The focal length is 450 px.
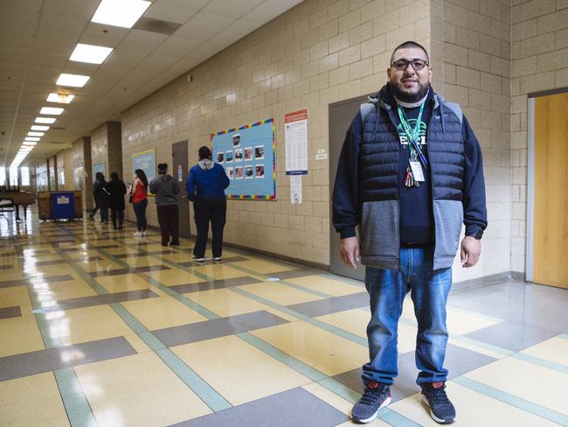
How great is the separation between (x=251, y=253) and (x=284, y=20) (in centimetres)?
325

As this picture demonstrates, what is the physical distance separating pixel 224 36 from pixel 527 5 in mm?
3998

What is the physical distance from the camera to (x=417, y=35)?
396 cm

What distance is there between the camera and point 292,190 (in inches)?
225

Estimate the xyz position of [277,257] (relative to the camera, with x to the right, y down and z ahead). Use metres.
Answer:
(-0.09, 0.60, 6.08)

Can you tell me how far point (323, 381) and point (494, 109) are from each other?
3433mm

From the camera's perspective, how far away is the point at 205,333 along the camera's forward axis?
307cm

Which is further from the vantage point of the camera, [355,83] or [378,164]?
[355,83]

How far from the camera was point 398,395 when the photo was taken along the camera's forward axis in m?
2.16

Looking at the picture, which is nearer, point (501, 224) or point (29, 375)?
point (29, 375)

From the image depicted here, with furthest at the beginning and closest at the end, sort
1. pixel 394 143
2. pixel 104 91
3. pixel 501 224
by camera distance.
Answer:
pixel 104 91 → pixel 501 224 → pixel 394 143

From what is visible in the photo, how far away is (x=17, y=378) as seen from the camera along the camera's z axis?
7.79ft

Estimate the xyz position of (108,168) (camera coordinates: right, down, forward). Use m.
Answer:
(-5.72, -1.47, 14.52)

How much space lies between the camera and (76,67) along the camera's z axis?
8117mm

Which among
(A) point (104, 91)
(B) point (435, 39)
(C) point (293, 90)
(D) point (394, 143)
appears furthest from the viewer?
(A) point (104, 91)

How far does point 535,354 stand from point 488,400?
0.76 meters

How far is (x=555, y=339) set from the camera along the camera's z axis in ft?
9.52

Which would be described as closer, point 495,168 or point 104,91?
point 495,168

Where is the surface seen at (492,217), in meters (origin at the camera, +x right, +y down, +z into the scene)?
(2.10, 0.04, 4.49)

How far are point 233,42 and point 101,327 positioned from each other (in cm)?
507

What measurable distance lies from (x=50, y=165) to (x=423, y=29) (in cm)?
3115

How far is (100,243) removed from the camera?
7922mm

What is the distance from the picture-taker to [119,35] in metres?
6.49
